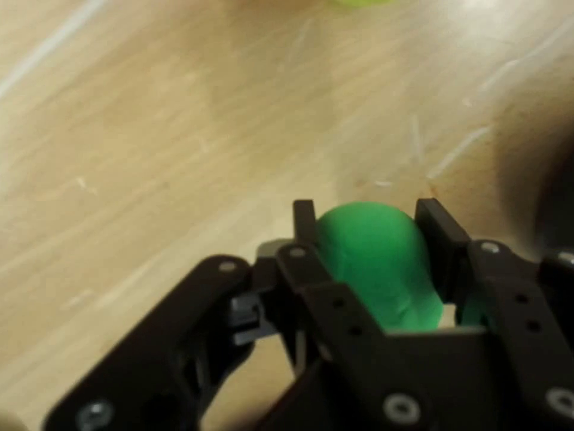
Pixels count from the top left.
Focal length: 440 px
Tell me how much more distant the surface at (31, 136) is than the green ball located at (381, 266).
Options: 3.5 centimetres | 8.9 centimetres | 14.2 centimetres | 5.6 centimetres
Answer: 5.6 centimetres
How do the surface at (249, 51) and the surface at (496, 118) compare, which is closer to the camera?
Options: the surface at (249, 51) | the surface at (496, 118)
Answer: the surface at (249, 51)
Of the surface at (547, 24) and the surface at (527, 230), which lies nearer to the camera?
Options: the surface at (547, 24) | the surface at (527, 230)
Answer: the surface at (547, 24)
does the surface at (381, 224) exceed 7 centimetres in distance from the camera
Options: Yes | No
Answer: Yes
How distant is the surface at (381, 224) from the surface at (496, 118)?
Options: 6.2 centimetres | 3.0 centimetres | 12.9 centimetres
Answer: 12.9 centimetres
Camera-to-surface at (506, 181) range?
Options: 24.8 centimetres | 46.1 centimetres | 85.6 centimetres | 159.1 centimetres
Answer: 24.8 centimetres
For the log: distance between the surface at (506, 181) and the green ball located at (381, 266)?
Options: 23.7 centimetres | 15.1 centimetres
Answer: 15.1 centimetres
